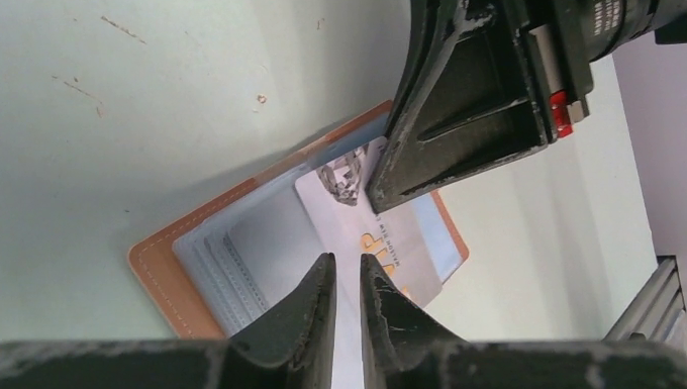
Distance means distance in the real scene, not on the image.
Q1. How much distance lies between the spot at pixel (645, 295) and the spot at pixel (481, 92), point to point?
A1. 44.3 cm

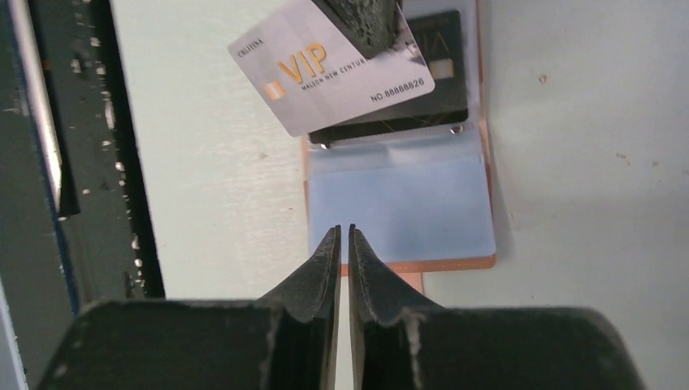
Q2. How much distance lies between the spot at pixel (317, 194) and the spot at pixel (380, 217), point to point?
A2. 3.9 cm

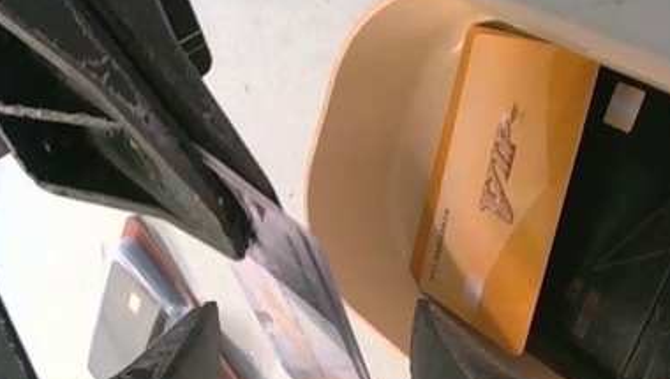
Q3. How much distance lies between the spot at pixel (268, 189) and the spot at pixel (429, 348), point to point?
A3. 4.4 cm

